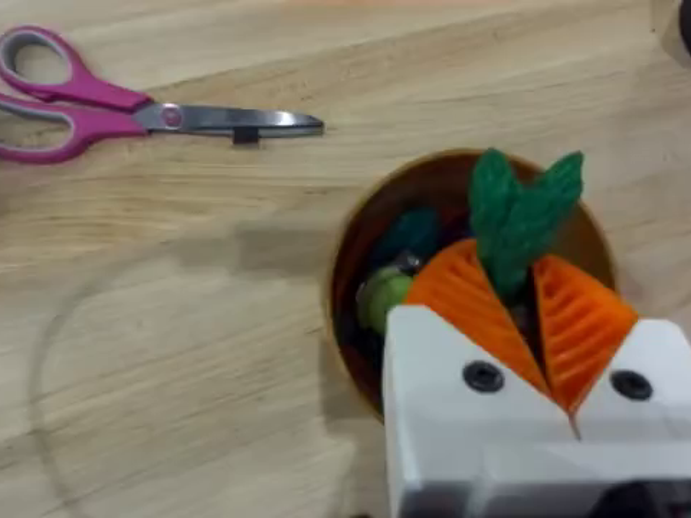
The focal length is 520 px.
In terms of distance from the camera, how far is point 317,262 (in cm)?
34.2

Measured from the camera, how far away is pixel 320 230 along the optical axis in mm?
347

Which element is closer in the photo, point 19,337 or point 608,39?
point 19,337

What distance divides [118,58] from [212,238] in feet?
0.47

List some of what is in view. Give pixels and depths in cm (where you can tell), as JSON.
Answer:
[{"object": "yellow-orange bucket", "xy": [359, 310], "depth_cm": 29.3}, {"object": "dark green vegetable", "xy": [524, 210]}]

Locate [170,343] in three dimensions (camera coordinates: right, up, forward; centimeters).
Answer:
(-10.5, -5.1, 32.2)

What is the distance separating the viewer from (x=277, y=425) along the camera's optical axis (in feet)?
1.03

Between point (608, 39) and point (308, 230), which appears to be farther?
point (608, 39)

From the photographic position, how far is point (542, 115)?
383mm

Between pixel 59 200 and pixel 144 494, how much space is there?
0.610 feet

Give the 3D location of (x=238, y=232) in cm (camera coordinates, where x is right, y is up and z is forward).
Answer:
(-6.9, 1.7, 34.2)

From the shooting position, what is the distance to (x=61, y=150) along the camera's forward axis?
338 millimetres

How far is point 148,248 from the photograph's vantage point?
1.099ft

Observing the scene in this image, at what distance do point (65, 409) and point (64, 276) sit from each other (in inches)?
3.09

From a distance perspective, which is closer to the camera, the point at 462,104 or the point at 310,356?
the point at 310,356

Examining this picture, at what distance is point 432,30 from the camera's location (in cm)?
39.3

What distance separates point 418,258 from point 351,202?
0.08m

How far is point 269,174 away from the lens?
354 millimetres
